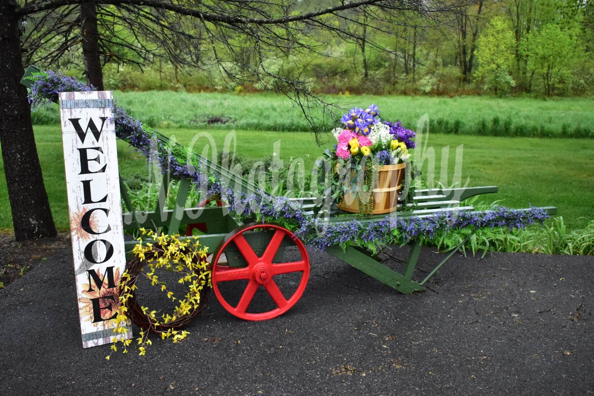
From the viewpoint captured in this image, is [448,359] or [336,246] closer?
[448,359]

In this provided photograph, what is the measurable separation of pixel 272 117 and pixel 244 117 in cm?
43

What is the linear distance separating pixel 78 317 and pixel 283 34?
432cm

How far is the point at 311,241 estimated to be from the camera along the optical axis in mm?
3039

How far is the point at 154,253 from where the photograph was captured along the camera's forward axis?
9.02ft

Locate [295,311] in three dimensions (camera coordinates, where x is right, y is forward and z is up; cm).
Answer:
(-1, 323, -77)

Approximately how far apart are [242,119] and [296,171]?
1564mm

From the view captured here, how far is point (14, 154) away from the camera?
4.21m

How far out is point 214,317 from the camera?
3115 millimetres

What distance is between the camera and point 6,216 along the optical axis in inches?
220

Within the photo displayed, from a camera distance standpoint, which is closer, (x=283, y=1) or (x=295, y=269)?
(x=295, y=269)

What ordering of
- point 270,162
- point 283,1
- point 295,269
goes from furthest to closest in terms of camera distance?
point 270,162 → point 283,1 → point 295,269

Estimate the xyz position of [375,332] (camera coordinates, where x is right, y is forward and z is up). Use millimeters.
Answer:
(483, 2941, -830)

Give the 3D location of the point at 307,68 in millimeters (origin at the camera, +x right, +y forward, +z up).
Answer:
(138, 6125, 1660)

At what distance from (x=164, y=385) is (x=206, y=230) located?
1637 mm

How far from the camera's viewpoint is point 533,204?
245 inches

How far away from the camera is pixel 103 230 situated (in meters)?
2.69

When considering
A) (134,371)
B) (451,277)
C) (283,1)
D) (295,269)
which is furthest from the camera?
(283,1)

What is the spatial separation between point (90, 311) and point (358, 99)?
529cm

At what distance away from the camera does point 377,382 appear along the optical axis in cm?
242

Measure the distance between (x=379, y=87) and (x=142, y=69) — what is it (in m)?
3.40

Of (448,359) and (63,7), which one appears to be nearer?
(448,359)

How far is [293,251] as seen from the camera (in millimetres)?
4680
